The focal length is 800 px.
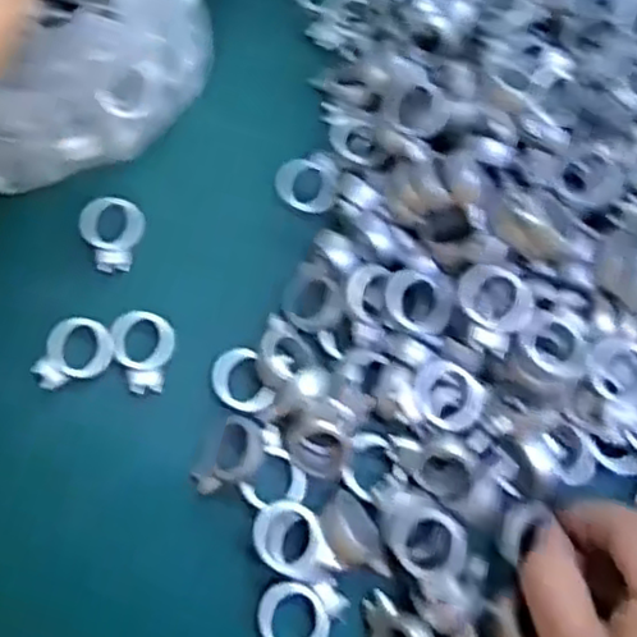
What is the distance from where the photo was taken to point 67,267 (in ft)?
1.211

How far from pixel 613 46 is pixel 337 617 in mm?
268

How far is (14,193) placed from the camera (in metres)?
0.356

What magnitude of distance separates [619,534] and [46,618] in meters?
0.227

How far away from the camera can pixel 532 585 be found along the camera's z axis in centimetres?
33.2

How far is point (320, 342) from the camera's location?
370 mm

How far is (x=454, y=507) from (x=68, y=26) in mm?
252

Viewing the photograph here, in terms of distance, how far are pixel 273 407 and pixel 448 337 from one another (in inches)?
3.19

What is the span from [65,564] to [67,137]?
7.21 inches

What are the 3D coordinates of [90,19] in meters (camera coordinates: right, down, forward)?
(-0.097, -0.126, 0.314)

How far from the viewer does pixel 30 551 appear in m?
0.360

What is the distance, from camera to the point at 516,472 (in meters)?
0.359

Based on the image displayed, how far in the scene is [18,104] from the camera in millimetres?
314

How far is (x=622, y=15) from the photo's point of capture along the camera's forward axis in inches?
14.68

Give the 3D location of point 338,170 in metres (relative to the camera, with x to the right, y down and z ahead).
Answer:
(0.009, -0.072, 0.382)

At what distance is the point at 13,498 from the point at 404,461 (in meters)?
0.170

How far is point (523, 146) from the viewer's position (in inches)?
14.14

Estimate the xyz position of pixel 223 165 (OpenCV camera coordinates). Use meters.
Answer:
(-0.048, -0.077, 0.393)
